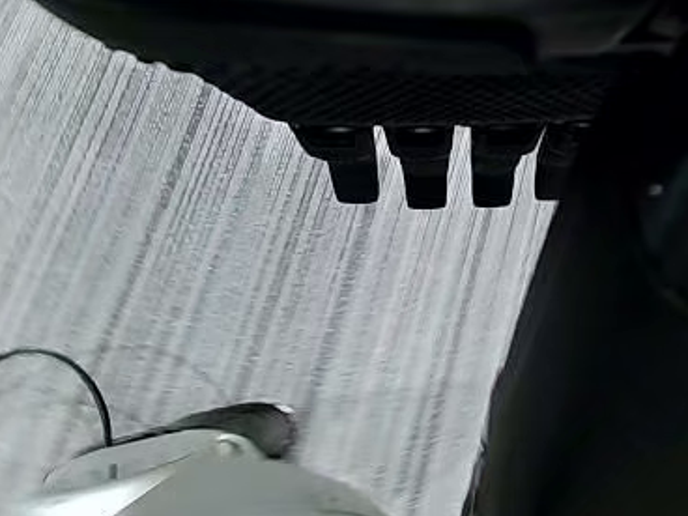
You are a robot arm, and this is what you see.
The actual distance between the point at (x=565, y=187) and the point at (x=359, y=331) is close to 56.6 cm.
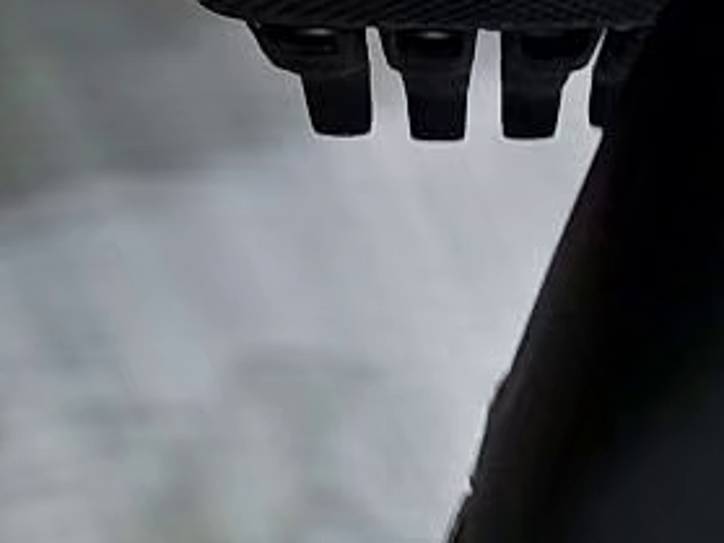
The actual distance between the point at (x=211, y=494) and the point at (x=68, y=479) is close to 10.8 cm.
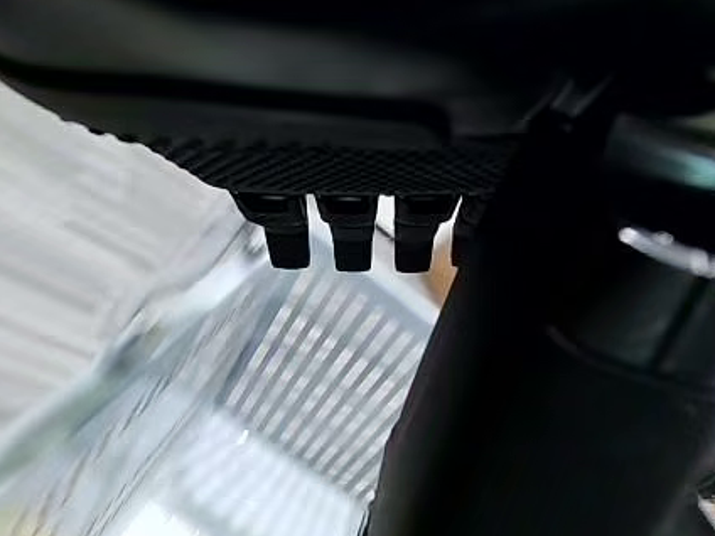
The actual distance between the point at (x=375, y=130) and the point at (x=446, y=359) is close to 3.1 cm.
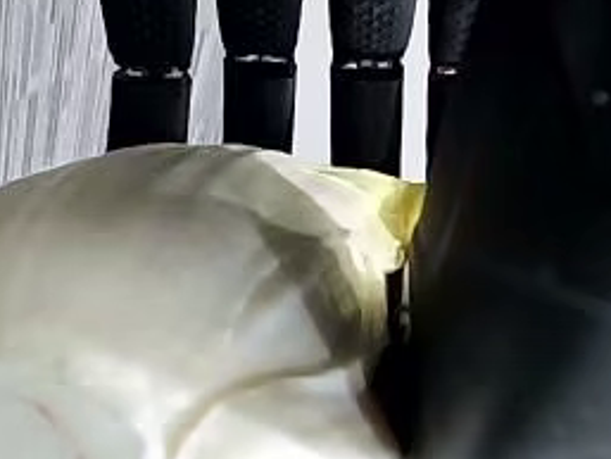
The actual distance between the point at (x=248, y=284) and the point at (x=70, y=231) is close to 2.4 cm.
